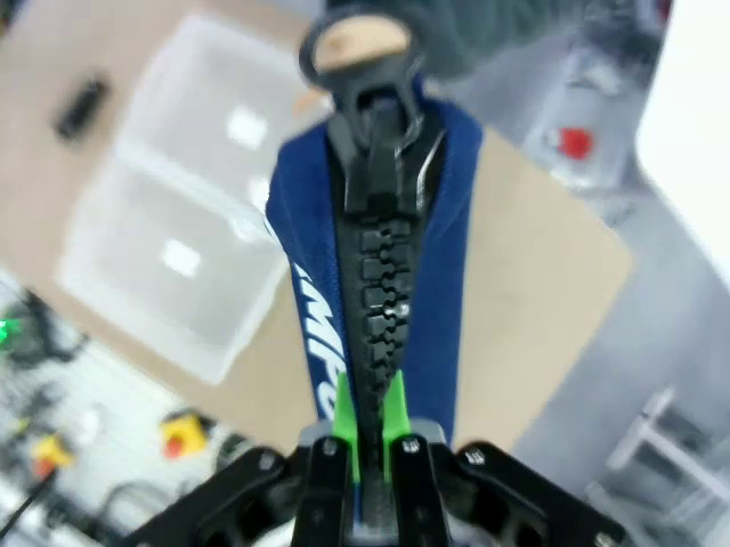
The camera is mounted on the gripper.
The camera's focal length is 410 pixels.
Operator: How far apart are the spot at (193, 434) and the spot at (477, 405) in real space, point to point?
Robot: around 51 cm
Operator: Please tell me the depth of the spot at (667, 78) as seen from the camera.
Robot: around 57 cm
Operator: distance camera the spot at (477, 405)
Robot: around 64 cm
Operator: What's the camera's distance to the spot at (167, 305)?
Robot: around 56 cm
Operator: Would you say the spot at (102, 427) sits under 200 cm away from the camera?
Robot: yes
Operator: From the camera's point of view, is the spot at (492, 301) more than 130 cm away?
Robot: no
